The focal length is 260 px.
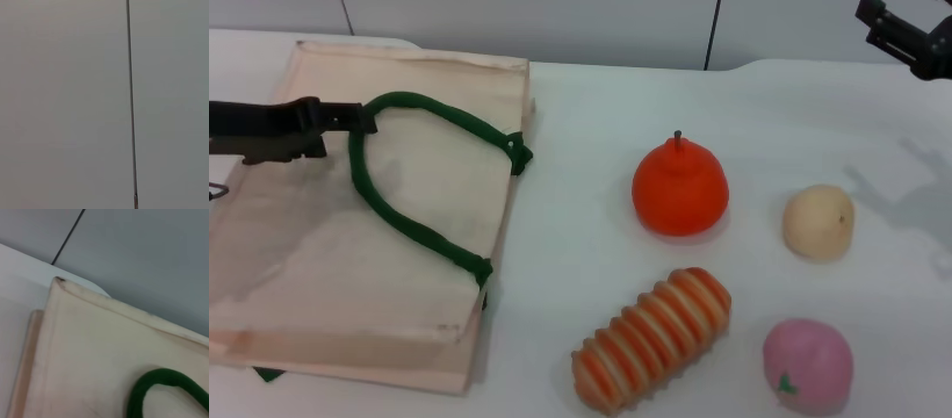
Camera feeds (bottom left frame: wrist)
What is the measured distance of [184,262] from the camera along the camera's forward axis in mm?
322

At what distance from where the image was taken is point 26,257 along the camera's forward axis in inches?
11.99

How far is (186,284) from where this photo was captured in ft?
1.150

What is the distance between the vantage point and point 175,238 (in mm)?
294

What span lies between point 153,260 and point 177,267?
0.107 ft

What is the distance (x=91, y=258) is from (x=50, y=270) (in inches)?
2.02

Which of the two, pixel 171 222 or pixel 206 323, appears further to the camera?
pixel 206 323

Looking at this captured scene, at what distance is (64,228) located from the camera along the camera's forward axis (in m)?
0.287

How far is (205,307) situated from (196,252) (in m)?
0.102

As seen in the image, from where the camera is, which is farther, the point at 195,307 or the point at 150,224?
the point at 195,307

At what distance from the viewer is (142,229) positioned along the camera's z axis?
286mm

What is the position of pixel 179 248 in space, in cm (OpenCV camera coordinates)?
(8.6, -7.5, 30.4)

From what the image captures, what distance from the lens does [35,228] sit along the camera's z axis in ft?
0.946

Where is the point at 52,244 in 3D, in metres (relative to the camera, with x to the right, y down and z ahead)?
(-0.059, -0.078, 0.305)

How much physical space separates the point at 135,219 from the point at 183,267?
9.2 cm

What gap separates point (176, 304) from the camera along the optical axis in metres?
0.378

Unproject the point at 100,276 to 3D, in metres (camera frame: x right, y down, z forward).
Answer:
(-0.005, -0.047, 0.341)

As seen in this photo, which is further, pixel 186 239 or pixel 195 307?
pixel 195 307

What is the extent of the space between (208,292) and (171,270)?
0.071 meters

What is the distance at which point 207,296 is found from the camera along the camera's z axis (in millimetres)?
369
